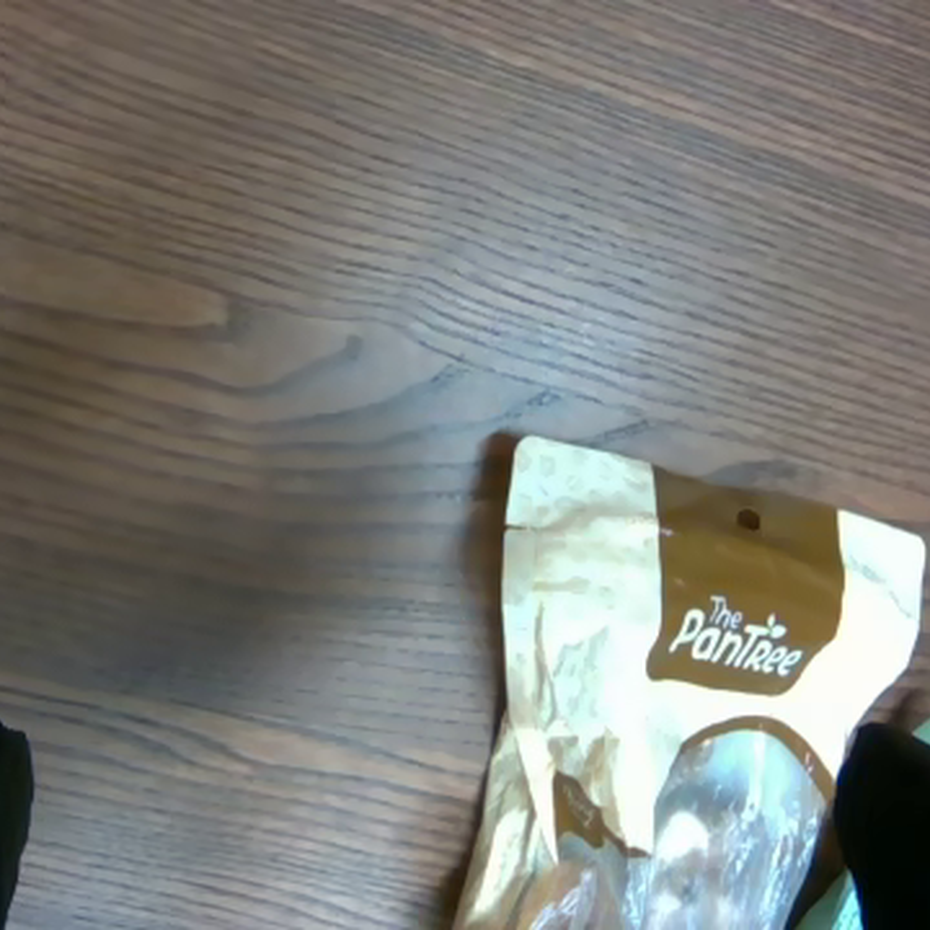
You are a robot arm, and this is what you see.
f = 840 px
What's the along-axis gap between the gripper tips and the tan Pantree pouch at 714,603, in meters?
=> 0.123 m
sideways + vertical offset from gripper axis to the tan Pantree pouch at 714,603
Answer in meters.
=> right by 0.082 m / down by 0.065 m
